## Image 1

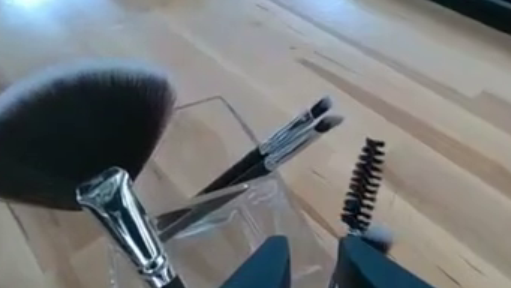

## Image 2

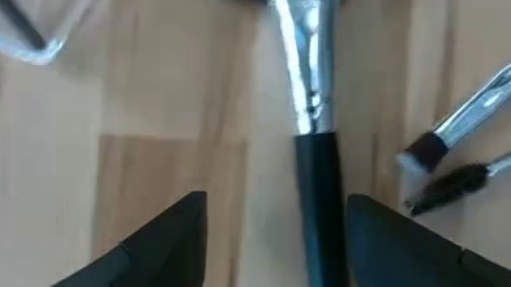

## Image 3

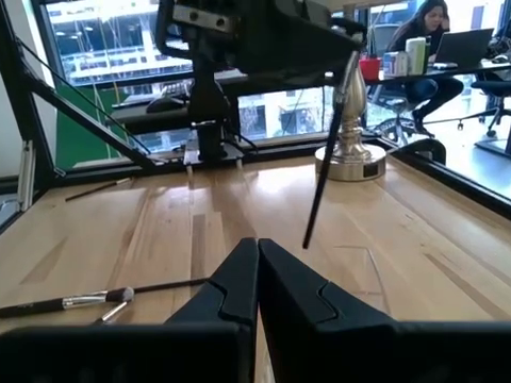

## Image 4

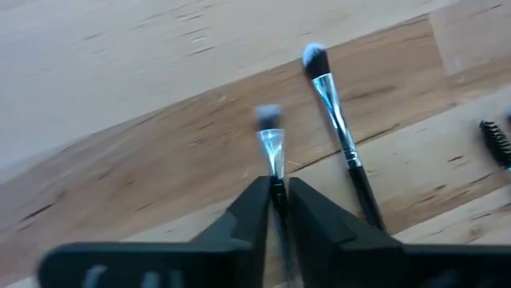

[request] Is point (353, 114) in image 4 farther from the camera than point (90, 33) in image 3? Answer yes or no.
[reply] No
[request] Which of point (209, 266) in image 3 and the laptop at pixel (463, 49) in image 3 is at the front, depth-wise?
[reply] point (209, 266) in image 3
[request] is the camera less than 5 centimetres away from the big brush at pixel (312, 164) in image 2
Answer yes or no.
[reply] No
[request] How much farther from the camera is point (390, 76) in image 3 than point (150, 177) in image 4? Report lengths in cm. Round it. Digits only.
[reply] 247
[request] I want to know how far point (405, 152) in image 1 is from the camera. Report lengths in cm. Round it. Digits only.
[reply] 30
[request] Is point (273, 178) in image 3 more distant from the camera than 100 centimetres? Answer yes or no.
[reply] No
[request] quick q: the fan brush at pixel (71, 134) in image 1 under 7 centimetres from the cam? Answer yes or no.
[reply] No
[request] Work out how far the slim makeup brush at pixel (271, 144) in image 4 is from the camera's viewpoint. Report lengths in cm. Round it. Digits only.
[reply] 10
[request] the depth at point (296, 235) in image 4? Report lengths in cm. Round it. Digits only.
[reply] 9
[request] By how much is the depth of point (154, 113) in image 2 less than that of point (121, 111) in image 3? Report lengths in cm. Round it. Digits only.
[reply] 109
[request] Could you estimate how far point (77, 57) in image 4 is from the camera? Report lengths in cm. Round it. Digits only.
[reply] 9
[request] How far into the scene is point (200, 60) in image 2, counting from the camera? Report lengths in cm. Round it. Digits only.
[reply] 12
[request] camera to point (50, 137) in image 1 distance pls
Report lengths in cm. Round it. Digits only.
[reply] 16
